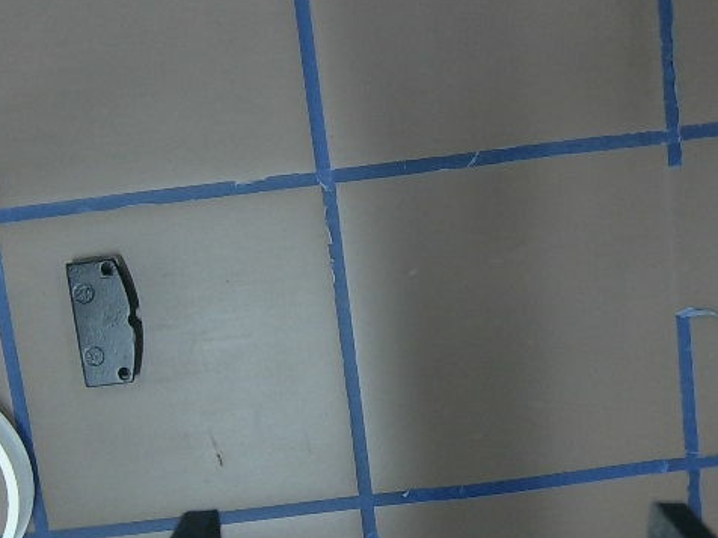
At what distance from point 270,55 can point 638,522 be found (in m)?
0.43

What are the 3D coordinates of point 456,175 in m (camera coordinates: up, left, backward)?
(0.065, -0.068, -0.484)

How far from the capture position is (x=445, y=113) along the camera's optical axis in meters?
0.48

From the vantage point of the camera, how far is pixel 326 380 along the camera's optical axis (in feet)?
1.65

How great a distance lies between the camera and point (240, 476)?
1.685ft

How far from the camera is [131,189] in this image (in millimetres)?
489

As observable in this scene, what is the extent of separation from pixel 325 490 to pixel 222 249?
19.1 centimetres

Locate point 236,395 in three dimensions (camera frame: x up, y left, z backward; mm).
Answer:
(-91, 88, -506)

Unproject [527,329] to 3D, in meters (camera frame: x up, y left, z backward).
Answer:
(-0.043, -0.120, -0.496)

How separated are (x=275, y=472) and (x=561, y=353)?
0.23m

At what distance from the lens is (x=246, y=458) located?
0.51 meters

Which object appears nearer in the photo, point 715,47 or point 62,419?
point 715,47

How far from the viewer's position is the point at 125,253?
1.624ft

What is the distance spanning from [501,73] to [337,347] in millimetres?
222

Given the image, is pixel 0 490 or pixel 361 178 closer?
pixel 361 178

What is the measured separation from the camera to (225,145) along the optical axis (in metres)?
0.48

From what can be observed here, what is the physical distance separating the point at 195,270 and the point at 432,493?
23.6 centimetres

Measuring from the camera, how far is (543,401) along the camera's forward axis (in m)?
0.50

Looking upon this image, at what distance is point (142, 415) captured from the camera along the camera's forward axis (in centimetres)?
50.9

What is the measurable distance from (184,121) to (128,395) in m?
0.20
